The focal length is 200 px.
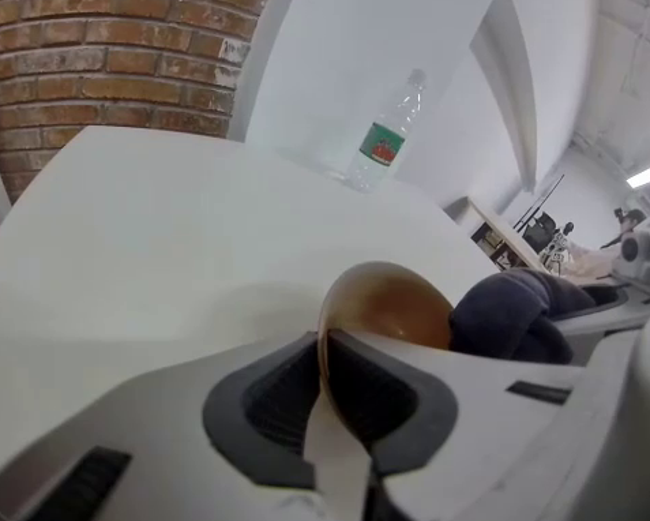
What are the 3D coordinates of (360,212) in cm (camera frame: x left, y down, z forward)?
(-5.4, -7.3, 30.1)

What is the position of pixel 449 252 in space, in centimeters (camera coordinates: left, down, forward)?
(-23.2, -0.9, 35.4)

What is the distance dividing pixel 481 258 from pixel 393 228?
0.300m

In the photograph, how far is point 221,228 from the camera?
163 millimetres

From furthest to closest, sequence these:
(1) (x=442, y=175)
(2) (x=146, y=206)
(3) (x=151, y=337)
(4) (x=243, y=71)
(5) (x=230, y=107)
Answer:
(1) (x=442, y=175)
(5) (x=230, y=107)
(4) (x=243, y=71)
(2) (x=146, y=206)
(3) (x=151, y=337)

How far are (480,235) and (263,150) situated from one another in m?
1.865

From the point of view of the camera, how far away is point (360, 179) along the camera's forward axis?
33.8 cm

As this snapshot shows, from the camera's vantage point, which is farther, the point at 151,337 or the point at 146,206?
the point at 146,206

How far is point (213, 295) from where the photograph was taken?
0.415ft

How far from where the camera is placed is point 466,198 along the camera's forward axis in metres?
1.482

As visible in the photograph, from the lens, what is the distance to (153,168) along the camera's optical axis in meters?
0.161

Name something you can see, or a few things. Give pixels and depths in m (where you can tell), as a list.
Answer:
- brick wall (97, 11)
- clear water bottle (389, 138)
- bowl (397, 308): 0.149 m

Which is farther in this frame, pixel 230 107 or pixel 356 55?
pixel 230 107

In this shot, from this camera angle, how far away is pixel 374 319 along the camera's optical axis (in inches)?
5.81

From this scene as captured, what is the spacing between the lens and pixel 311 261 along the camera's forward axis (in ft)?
0.628

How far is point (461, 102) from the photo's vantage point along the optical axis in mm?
660

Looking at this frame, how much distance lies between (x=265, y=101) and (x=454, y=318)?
1.183ft

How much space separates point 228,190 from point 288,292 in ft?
0.434
